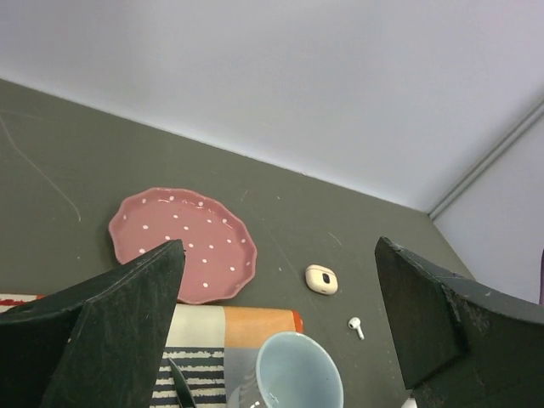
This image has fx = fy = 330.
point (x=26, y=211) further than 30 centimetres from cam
Yes
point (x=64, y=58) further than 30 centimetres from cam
Yes
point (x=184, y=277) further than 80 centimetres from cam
No
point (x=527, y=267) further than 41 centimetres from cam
Yes
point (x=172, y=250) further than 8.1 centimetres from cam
Yes
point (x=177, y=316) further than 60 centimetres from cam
No
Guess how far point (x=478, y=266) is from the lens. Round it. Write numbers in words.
Eighty-nine centimetres
